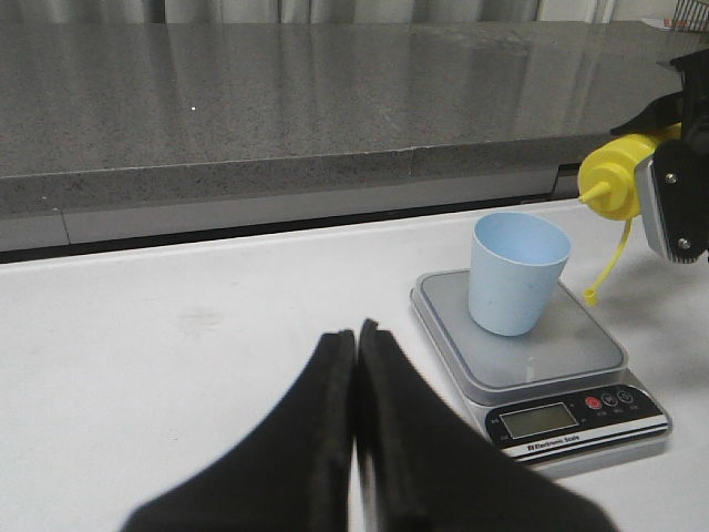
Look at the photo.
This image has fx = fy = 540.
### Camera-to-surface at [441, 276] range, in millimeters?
516 mm

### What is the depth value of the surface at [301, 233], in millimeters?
630 mm

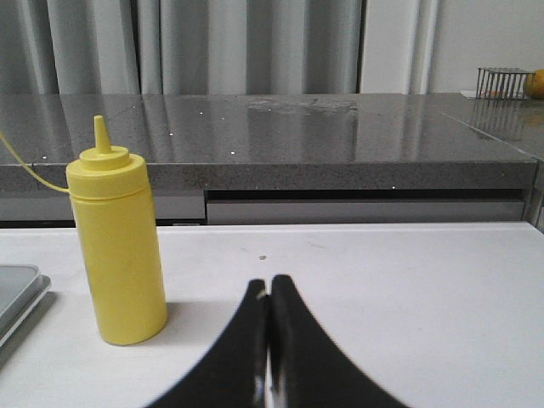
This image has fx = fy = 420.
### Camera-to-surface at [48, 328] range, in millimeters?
399 mm

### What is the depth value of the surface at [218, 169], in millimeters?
566 mm

